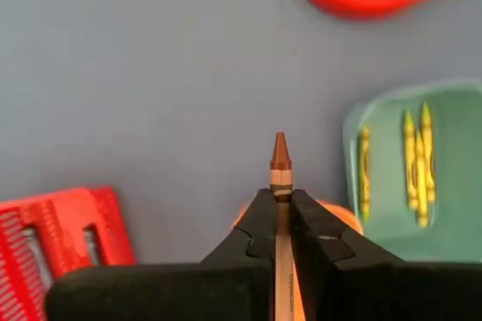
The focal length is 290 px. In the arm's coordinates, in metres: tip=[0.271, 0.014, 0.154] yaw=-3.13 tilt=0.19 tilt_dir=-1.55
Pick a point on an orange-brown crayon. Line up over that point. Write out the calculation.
Orange-brown crayon: pixel (279, 165)
Spot straight below the gripper: (266, 153)
Error right in the picture: about -0.002 m
Error up in the picture: about 0.018 m, ignoring height (the point only appears below the landing spot because of the viewpoint)
Picture right, in the arm's axes = (cos(yaw), sin(yaw)) = (cos(-3.13), sin(-3.13)) = (-1.000, -0.012)
Picture up, in the arm's axes = (-sin(yaw), cos(yaw)) = (0.012, -1.000)
Move = error right * picture right + error up * picture up = -0.002 * (-1.000, -0.012) + 0.018 * (0.012, -1.000) = (0.002, -0.018) m
New position = tip + move = (0.271, 0.014) + (0.002, -0.018) = (0.273, -0.004) m
Distance to move = sqrt(0.002^2 + (-0.018)^2) = 0.018 m
Lined up before the move (within 0.02 m)? 0.018 < 0.02, so yes
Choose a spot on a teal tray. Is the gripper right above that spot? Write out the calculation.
Teal tray: pixel (424, 169)
Spot straight below the gripper: (266, 153)
Error right in the picture: about 0.145 m
Error up in the picture: about -0.014 m
Picture right, in the arm's axes = (cos(yaw), sin(yaw)) = (cos(-3.13), sin(-3.13)) = (-1.000, -0.012)
Picture up, in the arm's axes = (-sin(yaw), cos(yaw)) = (0.012, -1.000)
Move = error right * picture right + error up * picture up = 0.145 * (-1.000, -0.012) + (-0.014) * (0.012, -1.000) = (-0.145, 0.012) m
New position = tip + move = (0.271, 0.014) + (-0.145, 0.012) = (0.126, 0.026) m
Distance to move = sqrt((-0.145)^2 + 0.012^2) = 0.145 m
Lined up (within 0.02 m)? 0.145 >= 0.02, so no
